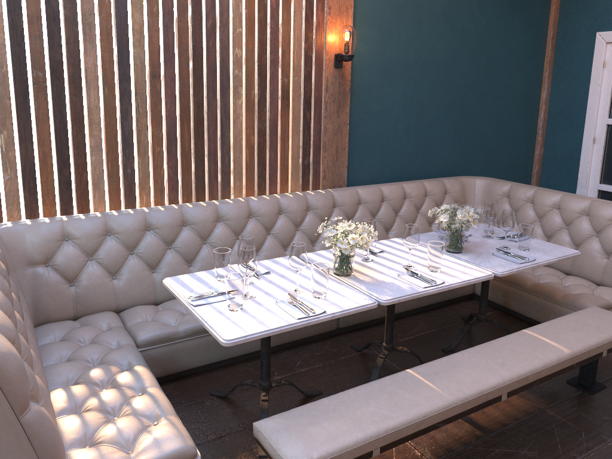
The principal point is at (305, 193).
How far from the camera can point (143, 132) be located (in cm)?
343

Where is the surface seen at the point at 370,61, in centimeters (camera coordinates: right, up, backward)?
(53, 108, -432)

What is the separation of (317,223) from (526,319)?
168 cm

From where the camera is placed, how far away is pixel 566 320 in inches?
117

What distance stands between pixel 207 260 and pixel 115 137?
3.22 feet

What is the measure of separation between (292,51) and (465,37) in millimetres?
1852

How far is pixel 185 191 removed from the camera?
365 cm

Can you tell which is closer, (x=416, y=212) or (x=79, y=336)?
(x=79, y=336)

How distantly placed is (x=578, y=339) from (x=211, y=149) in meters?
2.52

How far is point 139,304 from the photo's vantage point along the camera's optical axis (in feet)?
10.8

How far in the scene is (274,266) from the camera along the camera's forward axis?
293 centimetres

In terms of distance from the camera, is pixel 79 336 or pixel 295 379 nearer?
pixel 79 336

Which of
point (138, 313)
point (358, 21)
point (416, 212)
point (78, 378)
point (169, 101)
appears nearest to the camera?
point (78, 378)

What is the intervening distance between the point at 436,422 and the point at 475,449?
51 cm

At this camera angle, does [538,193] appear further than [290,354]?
Yes

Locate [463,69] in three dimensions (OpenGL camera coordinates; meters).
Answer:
(1.45, 1.15, -4.88)

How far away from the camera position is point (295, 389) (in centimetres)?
295

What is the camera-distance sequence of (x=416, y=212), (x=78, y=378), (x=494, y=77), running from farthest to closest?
(x=494, y=77) → (x=416, y=212) → (x=78, y=378)

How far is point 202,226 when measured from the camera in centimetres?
350

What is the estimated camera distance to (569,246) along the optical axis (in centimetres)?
405

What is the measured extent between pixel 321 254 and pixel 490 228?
4.21 feet

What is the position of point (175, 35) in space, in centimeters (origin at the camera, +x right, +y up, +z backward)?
(-86, 104, -347)

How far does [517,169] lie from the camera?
5559 millimetres
